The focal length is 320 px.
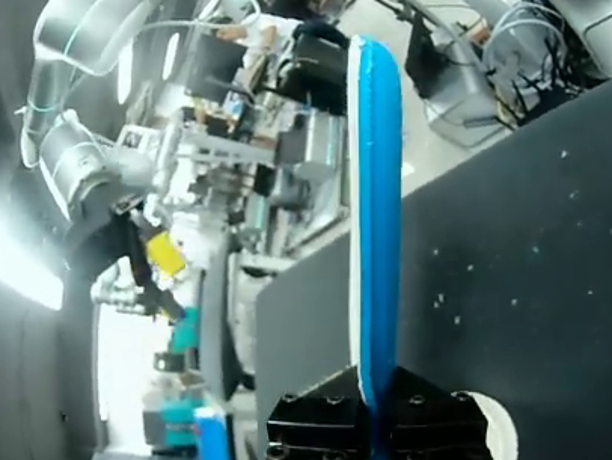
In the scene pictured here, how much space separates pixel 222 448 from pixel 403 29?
2.51 meters

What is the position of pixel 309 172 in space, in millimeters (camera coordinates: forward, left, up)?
(2024, -18, 365)

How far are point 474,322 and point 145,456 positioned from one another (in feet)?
6.65

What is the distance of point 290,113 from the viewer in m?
2.23

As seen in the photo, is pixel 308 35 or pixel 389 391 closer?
pixel 389 391

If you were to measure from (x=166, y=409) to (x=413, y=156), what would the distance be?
1.99 metres

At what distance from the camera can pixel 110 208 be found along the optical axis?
315 mm

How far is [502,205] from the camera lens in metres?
0.19

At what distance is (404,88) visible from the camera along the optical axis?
1577mm

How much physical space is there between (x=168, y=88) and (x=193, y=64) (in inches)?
129.26

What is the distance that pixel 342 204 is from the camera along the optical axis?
6.229ft

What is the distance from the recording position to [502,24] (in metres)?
0.59

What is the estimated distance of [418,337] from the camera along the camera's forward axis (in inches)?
9.38

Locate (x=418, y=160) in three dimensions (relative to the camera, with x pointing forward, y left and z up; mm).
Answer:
(1354, -495, 321)

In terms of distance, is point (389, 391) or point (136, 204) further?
point (136, 204)

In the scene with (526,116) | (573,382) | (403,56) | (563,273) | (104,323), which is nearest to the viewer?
(573,382)

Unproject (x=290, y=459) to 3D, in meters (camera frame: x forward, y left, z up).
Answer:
(0.065, 0.007, -0.057)

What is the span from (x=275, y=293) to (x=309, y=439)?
54.7 centimetres

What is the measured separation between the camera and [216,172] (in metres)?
3.78

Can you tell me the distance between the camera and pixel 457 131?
2.995 ft

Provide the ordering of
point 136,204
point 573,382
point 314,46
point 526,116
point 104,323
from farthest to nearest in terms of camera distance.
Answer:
point 104,323, point 314,46, point 526,116, point 136,204, point 573,382

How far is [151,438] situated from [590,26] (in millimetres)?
2617

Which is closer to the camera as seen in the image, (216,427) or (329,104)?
(216,427)
